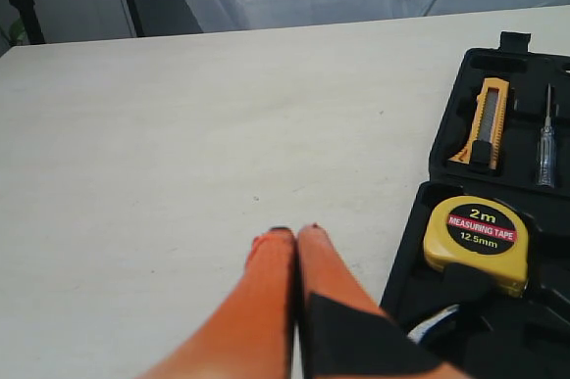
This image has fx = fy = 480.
**The gripper tips — how far from the case at (416, 247) (centimetres)? Return JSON.**
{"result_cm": 22.2}

